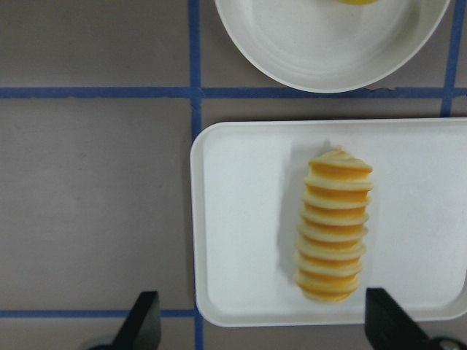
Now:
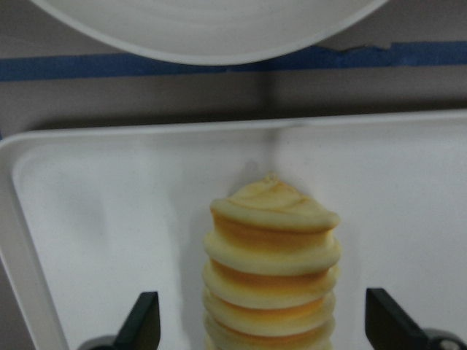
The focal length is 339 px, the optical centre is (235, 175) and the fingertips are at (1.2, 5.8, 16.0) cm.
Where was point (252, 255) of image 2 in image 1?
[334, 181]
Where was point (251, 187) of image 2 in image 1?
[329, 152]
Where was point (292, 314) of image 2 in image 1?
[350, 214]
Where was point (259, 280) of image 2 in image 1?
[336, 194]
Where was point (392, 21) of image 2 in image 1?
[396, 77]
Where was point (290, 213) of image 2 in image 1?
[351, 161]
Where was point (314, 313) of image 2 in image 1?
[360, 216]
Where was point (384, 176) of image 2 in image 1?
[392, 152]
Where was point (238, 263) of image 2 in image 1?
[327, 185]
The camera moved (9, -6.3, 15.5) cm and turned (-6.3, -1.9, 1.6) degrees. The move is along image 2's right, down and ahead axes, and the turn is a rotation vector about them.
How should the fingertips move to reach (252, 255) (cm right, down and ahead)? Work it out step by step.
Same point in image 1: (334, 181)
Lens distortion: small
Without the rotation = (334, 181) rotated by (6.3, 1.9, -1.6) degrees = (346, 141)
Shift in y = 141 - 255 = -114 px
Pixels from centre = 141 - 175 = -34 px
Depth = (focal length * move down - pixels from centre * move ahead) / shift = (339 * (-6.3) - (-34) * 15.5) / (-114) = (-2135.7 - (-527)) / (-114) = -1608.7 / (-114) = 14.1 cm
Right of the camera = (x - centre x) * depth / focal length = (252 - 235) * 14.1 / 339 = 0.7 cm
Down from the camera = (y - centre y) * depth / focal length = (255 - 175) * 14.1 / 339 = 3.3 cm
Offset = (right, down, depth) - fingertips = (0.7, 3.3, 14.1) - (1.2, 5.8, 16.0) = (-0.5, -2.5, -1.9) cm
Between the fingers? no
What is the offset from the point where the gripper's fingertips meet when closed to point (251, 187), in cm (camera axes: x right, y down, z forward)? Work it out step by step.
Same point in image 1: (329, 152)
Lens distortion: small
Without the rotation = (329, 152) rotated by (6.3, 1.9, -1.6) degrees = (341, 111)
Shift in x = 341 - 251 = 90 px
Pixels from centre = 341 - 235 = 106 px
Depth = (focal length * move right - pixels from centre * move ahead) / shift = (339 * 9 - 106 * 15.5) / 90 = (3051 - 1643) / 90 = 1408 / 90 = 15.6 cm
Right of the camera = (x - centre x) * depth / focal length = (251 - 235) * 15.6 / 339 = 0.7 cm
Down from the camera = (y - centre y) * depth / focal length = (187 - 175) * 15.6 / 339 = 0.6 cm
Offset = (right, down, depth) - fingertips = (0.7, 0.6, 15.6) - (1.2, 5.8, 16.0) = (-0.5, -5.2, -0.4) cm
Between the fingers? no
